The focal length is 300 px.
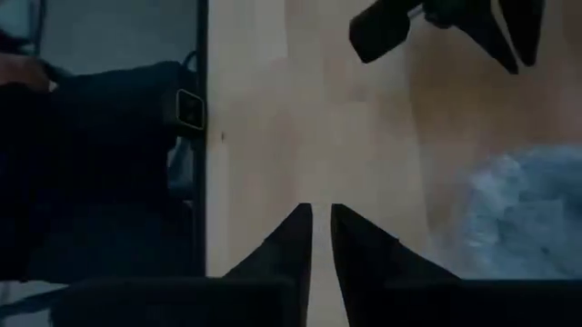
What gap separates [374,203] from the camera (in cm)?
28.9

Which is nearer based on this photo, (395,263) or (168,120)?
(395,263)

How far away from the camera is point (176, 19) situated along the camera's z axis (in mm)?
438

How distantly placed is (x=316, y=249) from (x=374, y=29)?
0.681 feet

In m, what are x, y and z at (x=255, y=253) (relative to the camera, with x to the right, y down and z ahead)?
(-0.008, 0.020, 0.067)

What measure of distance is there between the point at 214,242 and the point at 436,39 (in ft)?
1.072

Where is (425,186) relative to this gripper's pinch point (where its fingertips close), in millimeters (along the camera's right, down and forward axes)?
(113, 2, 165)

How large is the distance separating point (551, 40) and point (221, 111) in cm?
34.4

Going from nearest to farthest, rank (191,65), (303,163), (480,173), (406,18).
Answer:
(406,18) < (480,173) < (303,163) < (191,65)

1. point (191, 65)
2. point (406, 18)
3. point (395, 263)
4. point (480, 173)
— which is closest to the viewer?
point (395, 263)

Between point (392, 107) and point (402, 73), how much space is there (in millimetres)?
38

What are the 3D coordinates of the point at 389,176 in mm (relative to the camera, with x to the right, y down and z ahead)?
(95, 12, 288)

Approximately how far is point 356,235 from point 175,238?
1.123 feet

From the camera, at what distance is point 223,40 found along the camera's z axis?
40.0 cm

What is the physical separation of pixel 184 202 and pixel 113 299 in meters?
0.362

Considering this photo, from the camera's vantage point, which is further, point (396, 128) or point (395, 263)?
point (396, 128)

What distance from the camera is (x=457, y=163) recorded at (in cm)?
26.7

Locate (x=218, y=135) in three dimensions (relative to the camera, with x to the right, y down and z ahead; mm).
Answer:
(-93, -37, 375)

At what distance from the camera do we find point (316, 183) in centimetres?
31.5

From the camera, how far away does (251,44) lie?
38.0 cm

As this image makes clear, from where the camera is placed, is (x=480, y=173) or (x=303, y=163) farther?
(x=303, y=163)

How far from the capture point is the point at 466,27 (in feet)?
0.676

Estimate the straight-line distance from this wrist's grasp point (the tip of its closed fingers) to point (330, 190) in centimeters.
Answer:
20.1

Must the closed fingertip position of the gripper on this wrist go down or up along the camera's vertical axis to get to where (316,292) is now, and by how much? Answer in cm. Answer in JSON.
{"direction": "down", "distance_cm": 11.0}

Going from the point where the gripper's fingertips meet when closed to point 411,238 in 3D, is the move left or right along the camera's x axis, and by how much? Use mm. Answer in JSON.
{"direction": "right", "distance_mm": 99}

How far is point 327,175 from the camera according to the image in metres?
0.312

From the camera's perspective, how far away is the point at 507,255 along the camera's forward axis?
9.46 inches
